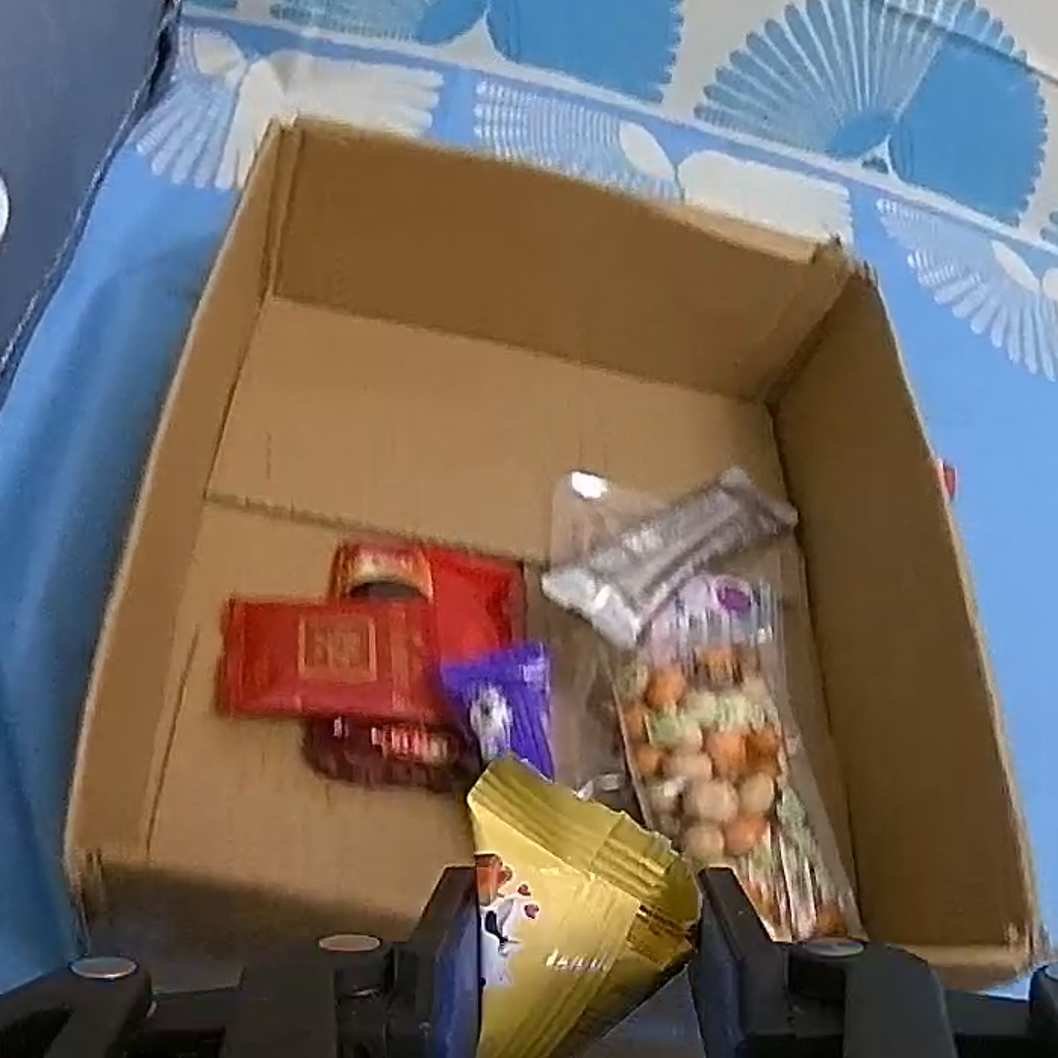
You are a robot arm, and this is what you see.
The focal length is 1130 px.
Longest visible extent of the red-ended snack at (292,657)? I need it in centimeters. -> roughly 7.7 centimeters
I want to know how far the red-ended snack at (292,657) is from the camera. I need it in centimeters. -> roughly 38.6 centimeters
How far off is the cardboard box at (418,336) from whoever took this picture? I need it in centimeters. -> roughly 52.3 centimeters
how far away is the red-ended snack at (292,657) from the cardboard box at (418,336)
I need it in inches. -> roughly 8.0 inches
